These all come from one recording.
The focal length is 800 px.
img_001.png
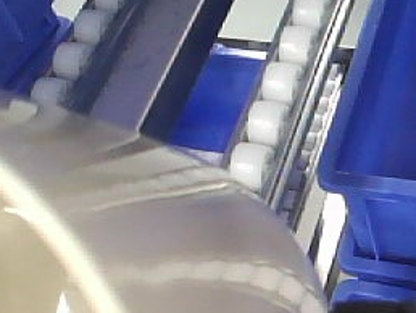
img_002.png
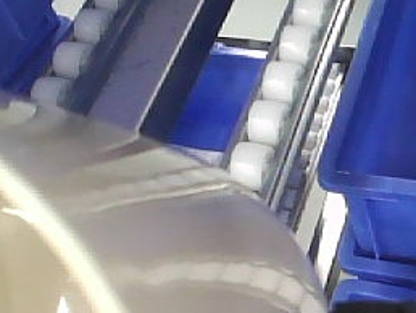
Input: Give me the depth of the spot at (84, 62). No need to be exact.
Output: ~601 mm
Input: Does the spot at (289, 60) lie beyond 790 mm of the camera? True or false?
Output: False
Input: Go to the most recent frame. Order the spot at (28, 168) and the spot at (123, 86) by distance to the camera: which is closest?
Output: The spot at (28, 168)
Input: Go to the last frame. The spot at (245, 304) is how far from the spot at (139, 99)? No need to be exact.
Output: ~431 mm
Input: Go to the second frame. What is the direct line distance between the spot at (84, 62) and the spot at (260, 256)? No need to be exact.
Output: ~509 mm
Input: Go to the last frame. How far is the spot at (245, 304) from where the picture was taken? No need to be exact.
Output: ~93 mm
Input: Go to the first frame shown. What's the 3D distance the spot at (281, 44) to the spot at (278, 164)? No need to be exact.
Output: ~101 mm
